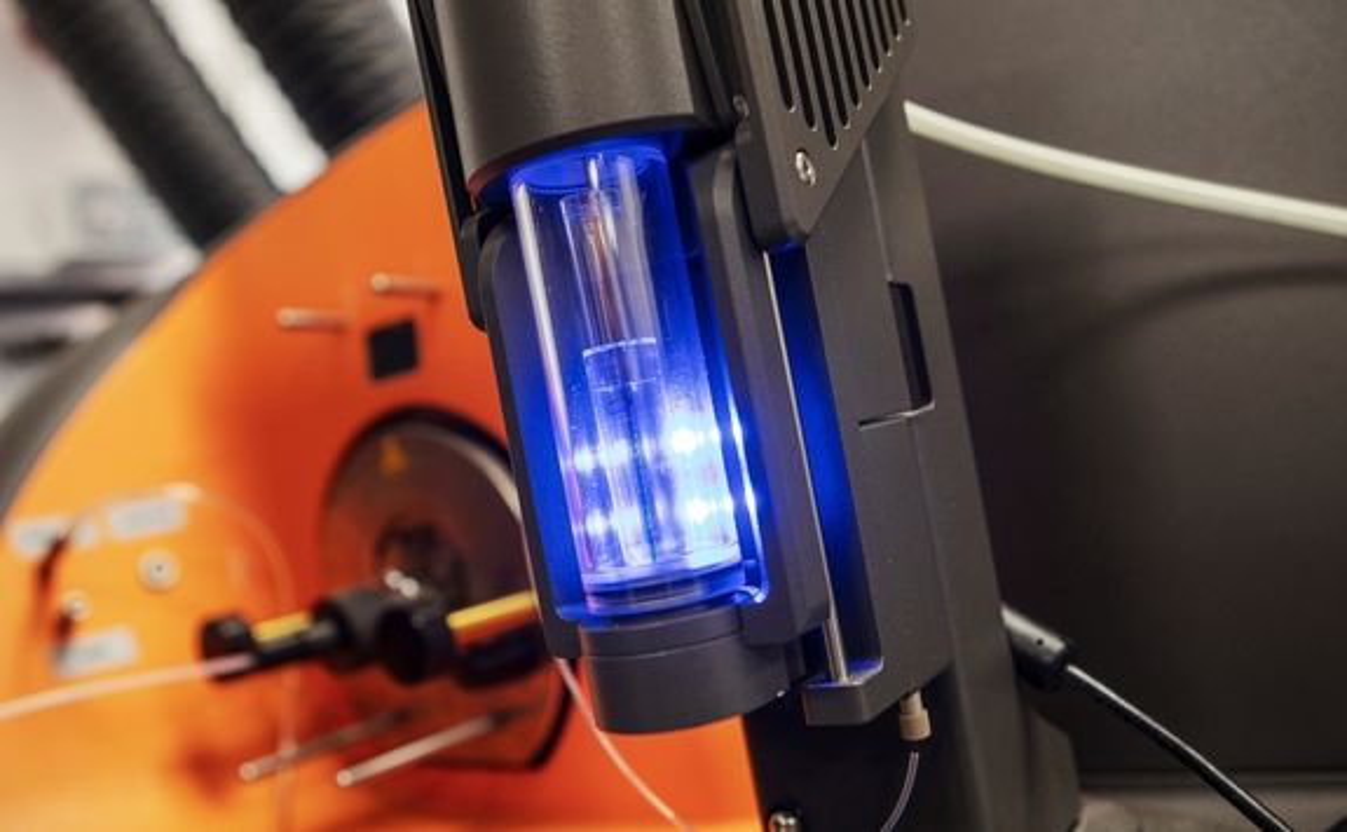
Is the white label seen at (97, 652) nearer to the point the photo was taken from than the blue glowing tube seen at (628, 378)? no
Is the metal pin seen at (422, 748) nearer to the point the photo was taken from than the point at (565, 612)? no
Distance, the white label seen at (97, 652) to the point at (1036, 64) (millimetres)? The distance is about 406 millimetres.
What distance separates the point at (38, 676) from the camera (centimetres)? Somewhere near 52.5 centimetres.
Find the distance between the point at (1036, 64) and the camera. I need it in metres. About 0.459 metres from the camera.
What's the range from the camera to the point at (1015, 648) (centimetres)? About 40.2 centimetres.
